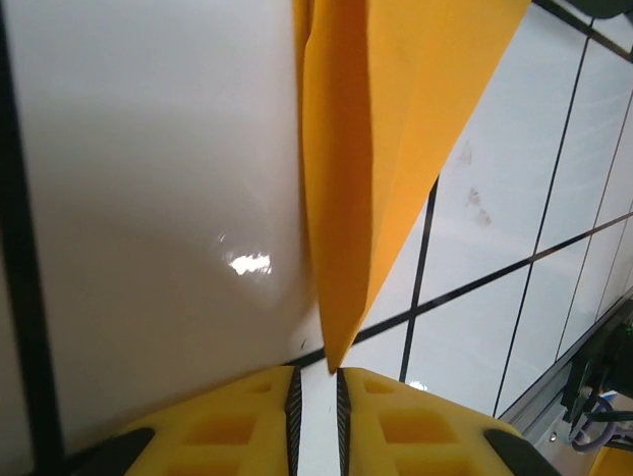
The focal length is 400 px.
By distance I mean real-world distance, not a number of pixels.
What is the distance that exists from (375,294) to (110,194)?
0.067m

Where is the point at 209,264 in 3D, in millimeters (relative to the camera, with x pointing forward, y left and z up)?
(75, 20, -5)

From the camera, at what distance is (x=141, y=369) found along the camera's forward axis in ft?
0.234

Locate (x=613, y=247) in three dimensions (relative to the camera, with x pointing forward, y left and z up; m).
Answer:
(0.320, -0.237, -0.007)

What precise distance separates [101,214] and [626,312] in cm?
52.7

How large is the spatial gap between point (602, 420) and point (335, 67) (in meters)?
0.438

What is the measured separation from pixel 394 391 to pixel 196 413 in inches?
1.44

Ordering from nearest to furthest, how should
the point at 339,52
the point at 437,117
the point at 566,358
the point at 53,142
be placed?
1. the point at 53,142
2. the point at 339,52
3. the point at 437,117
4. the point at 566,358

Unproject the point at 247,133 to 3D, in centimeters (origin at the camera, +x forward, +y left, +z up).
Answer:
(7.3, 1.2, 1.9)

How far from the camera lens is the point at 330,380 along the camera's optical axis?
11.0 centimetres

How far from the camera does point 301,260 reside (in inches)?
3.58

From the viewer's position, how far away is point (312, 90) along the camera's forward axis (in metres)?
0.077

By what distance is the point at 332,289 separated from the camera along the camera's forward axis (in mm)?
89

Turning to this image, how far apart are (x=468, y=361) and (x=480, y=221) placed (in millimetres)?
67

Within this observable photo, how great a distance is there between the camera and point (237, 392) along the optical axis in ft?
0.253

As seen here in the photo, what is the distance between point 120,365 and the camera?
68 mm

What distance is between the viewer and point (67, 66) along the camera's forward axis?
52 mm

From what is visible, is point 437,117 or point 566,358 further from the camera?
point 566,358

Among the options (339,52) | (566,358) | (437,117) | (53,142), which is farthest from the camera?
(566,358)

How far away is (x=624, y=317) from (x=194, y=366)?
0.491 metres

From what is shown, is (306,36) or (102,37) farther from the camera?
(306,36)

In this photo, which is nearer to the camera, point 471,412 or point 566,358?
point 471,412

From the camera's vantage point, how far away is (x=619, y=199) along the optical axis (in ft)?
0.944
